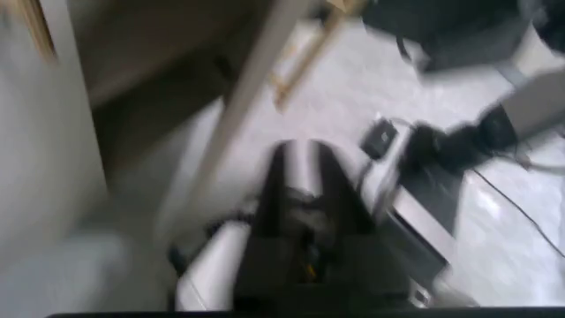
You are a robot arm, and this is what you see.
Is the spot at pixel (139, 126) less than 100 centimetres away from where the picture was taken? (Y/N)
Y

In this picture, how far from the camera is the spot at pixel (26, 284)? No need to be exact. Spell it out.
Fifty-five centimetres

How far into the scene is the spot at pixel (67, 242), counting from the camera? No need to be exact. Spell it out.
Sixty-one centimetres

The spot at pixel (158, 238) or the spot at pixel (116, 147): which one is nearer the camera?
The spot at pixel (116, 147)

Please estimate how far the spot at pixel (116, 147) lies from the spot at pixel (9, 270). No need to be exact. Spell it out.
Thirty-one centimetres

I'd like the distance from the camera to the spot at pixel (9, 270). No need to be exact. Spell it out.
Fifty-five centimetres

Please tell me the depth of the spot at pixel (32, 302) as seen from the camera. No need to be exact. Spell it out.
Fifty-four centimetres

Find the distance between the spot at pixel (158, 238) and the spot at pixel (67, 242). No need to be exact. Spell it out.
Eighteen centimetres

